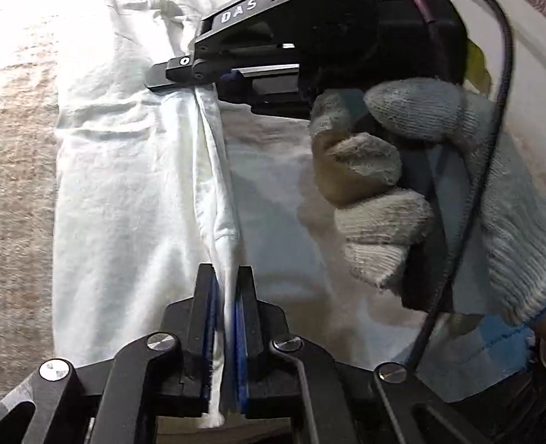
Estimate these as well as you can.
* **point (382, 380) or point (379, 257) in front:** point (382, 380)
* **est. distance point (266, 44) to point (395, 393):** 14.9cm
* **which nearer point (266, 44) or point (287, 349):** point (287, 349)
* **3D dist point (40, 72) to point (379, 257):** 28.2cm
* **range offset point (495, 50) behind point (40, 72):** 73.2cm
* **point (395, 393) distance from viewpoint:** 7.0cm
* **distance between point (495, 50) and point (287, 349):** 136.2cm
